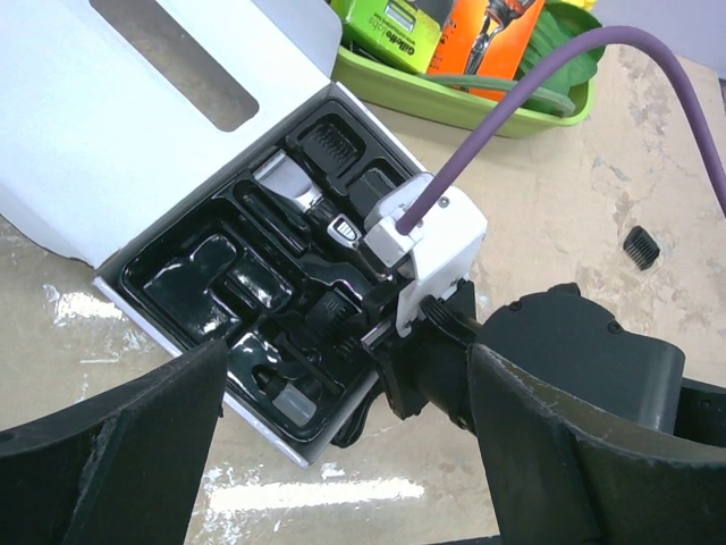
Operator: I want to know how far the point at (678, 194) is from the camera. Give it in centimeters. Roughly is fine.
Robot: The point at (678, 194) sits about 67 centimeters away.
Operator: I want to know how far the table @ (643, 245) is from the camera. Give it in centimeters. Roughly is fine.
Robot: The table @ (643, 245) sits about 60 centimeters away.
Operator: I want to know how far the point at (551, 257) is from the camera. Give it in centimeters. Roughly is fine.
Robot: The point at (551, 257) sits about 55 centimeters away.
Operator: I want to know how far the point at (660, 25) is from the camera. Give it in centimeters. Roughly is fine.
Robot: The point at (660, 25) sits about 70 centimeters away.
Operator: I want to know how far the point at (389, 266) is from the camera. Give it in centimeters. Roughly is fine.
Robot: The point at (389, 266) sits about 21 centimeters away.
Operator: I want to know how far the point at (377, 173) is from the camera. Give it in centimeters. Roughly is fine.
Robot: The point at (377, 173) sits about 43 centimeters away.
